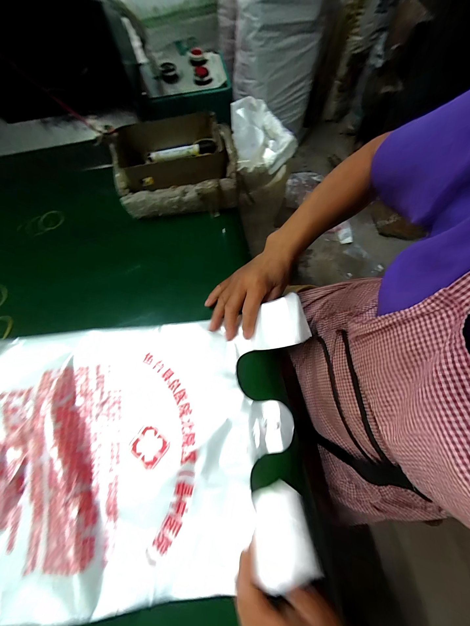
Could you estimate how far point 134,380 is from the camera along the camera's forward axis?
0.314 meters

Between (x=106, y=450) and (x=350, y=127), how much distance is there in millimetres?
1940

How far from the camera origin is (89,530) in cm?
25.1

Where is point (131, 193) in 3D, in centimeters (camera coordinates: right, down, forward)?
(-16.8, -19.2, 36.6)

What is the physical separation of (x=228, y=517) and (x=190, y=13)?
4.200ft

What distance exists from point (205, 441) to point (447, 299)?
28.3 cm

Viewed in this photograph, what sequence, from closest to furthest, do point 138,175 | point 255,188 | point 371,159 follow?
point 371,159 < point 138,175 < point 255,188

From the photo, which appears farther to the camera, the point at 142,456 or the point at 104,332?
the point at 104,332

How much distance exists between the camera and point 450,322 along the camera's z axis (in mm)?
181

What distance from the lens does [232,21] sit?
104.9 centimetres

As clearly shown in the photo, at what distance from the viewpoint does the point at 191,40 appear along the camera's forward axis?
794mm

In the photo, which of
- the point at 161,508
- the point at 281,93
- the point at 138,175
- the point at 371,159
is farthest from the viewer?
the point at 281,93

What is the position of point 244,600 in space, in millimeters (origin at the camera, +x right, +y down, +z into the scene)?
(7, 227, 179)

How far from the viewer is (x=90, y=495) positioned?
264 millimetres

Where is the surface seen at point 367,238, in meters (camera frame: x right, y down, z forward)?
(0.668, -0.374, 1.142)

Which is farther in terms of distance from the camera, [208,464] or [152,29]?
[152,29]

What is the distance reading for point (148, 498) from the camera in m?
0.263

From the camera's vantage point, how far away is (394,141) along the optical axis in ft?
0.899

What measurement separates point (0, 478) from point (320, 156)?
1.664 meters

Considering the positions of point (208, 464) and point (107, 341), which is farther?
point (107, 341)

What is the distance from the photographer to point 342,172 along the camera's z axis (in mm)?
317

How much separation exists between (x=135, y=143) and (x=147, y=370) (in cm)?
39.2

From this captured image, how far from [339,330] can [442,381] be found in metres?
0.179
